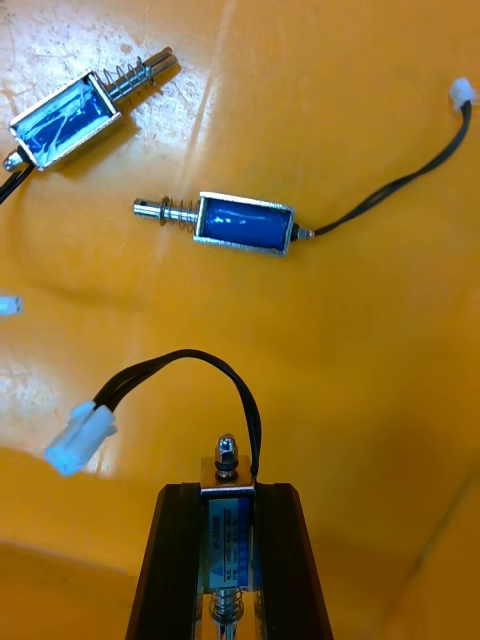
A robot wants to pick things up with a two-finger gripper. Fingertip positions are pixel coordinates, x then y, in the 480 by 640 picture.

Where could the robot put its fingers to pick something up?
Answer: [[214, 274], [232, 159]]

